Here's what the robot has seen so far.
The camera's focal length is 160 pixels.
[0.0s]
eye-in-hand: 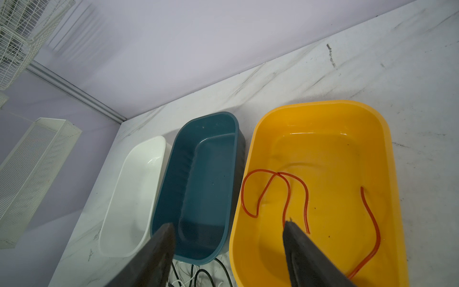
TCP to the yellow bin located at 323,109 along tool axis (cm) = 17
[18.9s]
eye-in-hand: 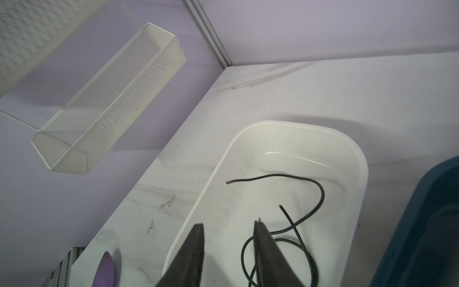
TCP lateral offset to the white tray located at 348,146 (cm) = right 12
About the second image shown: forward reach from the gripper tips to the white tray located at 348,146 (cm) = 7
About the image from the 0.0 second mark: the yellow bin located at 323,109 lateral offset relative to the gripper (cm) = right 14
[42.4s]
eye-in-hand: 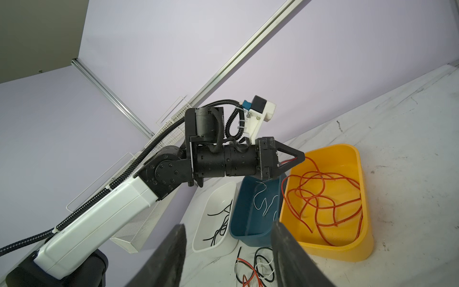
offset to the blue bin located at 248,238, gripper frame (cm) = right 6, down 30, forward 19
